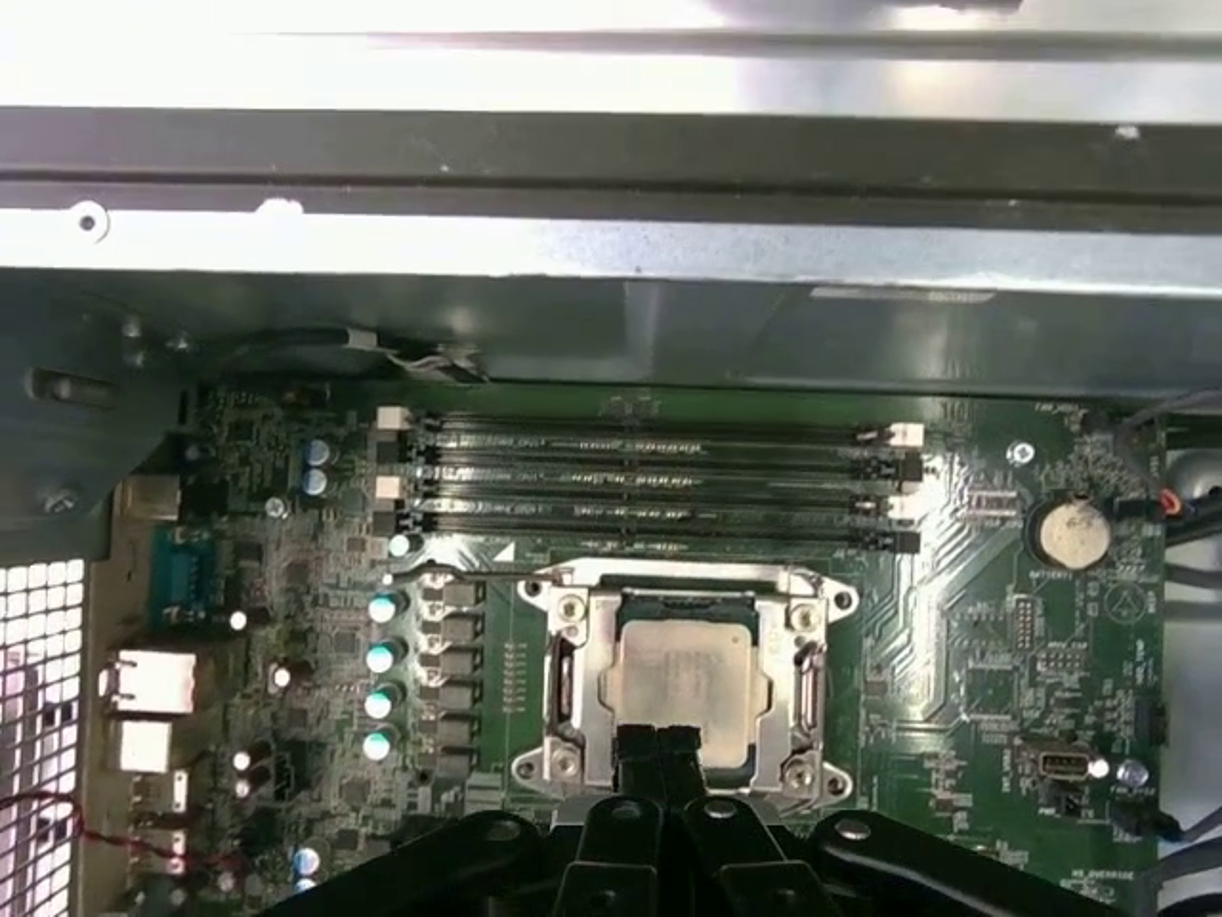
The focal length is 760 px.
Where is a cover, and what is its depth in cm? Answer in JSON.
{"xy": [575, 669], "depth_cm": 22.5}
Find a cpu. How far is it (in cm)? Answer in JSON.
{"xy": [678, 673], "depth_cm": 22.3}
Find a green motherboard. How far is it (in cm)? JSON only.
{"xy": [974, 633], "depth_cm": 22.7}
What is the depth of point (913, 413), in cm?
22.9
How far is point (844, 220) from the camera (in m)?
0.08
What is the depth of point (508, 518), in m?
0.23
